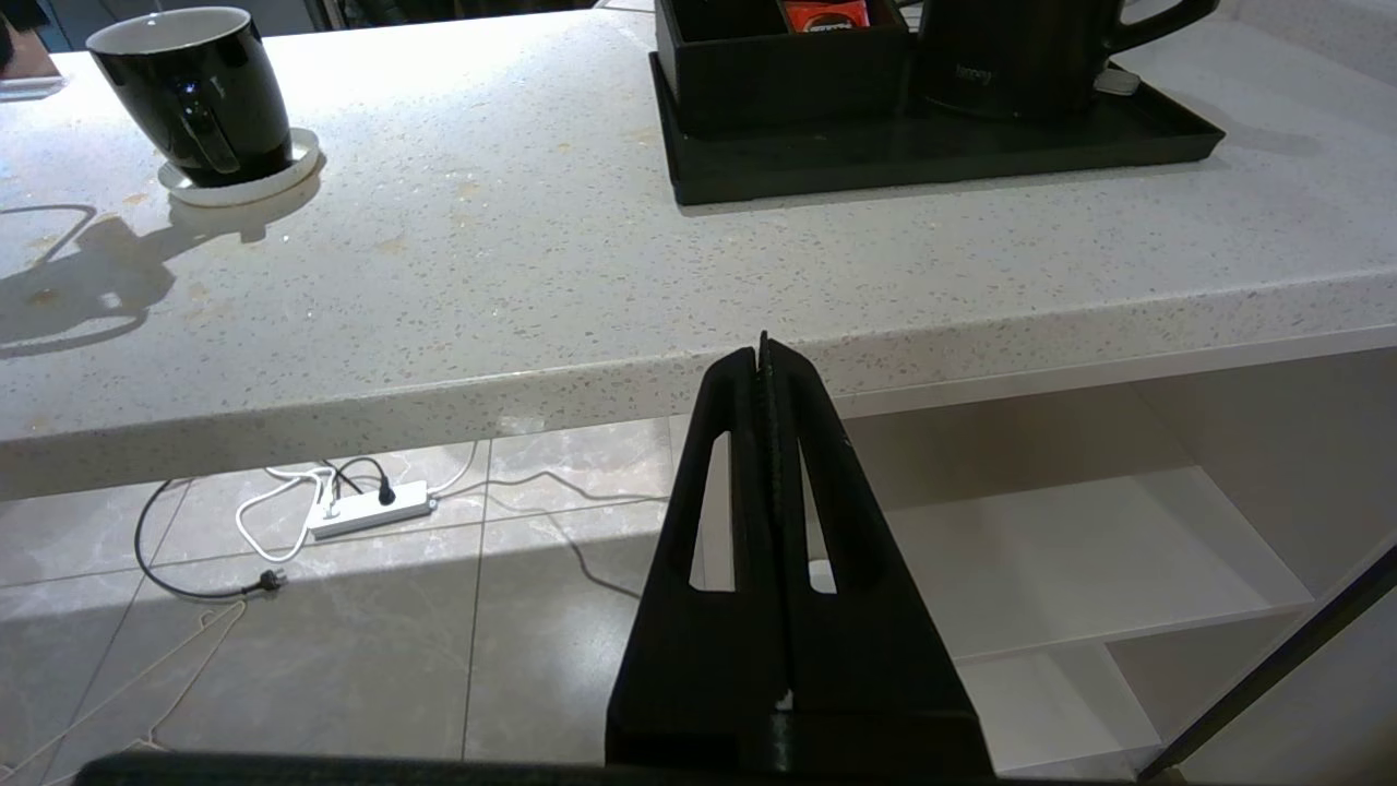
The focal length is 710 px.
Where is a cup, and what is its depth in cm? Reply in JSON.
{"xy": [181, 58], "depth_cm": 40.7}
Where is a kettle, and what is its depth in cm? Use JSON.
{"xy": [1011, 52], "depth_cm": 46.9}
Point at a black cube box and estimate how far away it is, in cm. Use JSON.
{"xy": [759, 74], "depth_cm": 47.4}
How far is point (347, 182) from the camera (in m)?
0.466
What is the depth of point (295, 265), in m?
0.402
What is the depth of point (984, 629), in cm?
67.0
